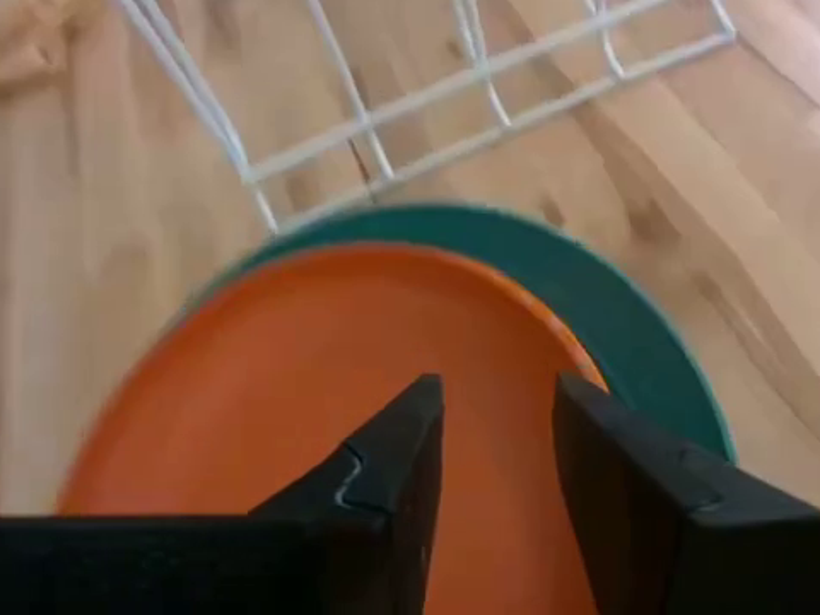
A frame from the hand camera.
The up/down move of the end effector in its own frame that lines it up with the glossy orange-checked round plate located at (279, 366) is 4.8 centimeters down.
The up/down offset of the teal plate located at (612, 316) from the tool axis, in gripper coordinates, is 2.6 centimeters down.
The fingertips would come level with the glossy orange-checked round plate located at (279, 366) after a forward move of 10.5 centimeters.
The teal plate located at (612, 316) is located 11.8 centimeters from the end effector's fingertips.
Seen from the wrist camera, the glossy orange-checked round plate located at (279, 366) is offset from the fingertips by 8.6 centimeters to the left.
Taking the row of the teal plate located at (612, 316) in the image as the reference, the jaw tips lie below it.
